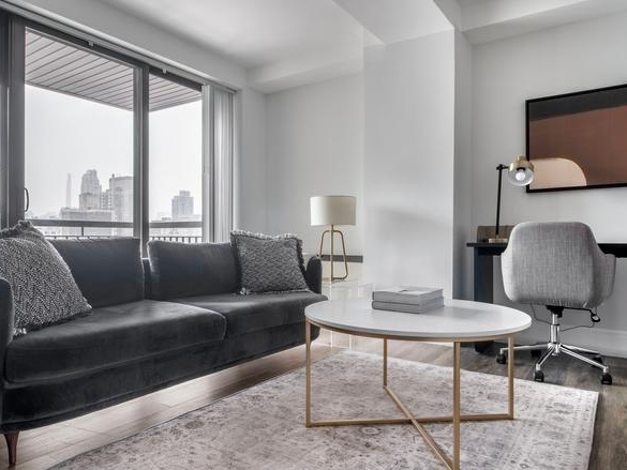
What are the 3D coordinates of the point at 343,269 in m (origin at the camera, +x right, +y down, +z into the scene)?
(0.30, 0.34, 4.44)

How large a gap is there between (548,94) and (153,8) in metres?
3.09

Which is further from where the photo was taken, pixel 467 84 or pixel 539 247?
pixel 467 84

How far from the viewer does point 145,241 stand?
3.93 meters

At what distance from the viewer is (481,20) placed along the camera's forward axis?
3385 millimetres

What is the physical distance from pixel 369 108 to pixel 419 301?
8.04 ft

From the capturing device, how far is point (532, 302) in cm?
268

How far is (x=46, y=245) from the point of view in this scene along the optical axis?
2.03 meters

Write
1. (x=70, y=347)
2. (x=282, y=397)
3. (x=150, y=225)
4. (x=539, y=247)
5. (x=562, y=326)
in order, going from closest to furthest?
(x=70, y=347) < (x=282, y=397) < (x=539, y=247) < (x=562, y=326) < (x=150, y=225)

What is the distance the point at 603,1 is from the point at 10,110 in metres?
4.05

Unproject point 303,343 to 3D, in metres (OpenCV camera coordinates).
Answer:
(-0.06, 0.71, 2.89)

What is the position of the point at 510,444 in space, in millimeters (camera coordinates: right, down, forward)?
(729, 777, 1629)

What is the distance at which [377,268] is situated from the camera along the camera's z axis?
3.75 m

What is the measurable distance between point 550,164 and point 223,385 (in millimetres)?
2801

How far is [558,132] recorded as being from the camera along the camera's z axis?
3.33 metres

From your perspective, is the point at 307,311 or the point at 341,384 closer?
the point at 307,311

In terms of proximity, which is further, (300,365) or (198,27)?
(198,27)

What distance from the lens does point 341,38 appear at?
158 inches

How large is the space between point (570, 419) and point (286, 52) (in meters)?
3.80

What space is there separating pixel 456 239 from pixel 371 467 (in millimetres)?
2272

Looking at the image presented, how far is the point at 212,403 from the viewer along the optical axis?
205 cm

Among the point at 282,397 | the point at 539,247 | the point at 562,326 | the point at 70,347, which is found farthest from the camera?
the point at 562,326

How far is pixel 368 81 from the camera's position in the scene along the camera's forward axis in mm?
3832
